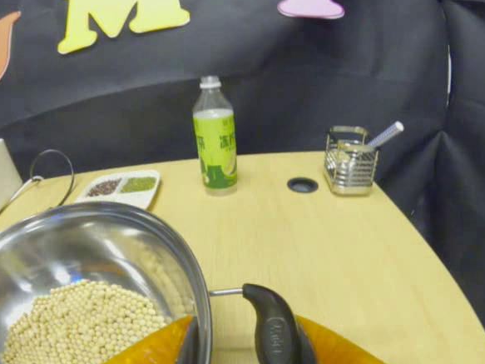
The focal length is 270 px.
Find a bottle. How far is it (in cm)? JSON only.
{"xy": [213, 110], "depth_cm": 36.4}
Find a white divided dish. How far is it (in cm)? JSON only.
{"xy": [139, 197], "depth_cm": 43.9}
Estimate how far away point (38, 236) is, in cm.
21.9
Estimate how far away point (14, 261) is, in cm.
20.6
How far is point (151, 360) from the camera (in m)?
0.095
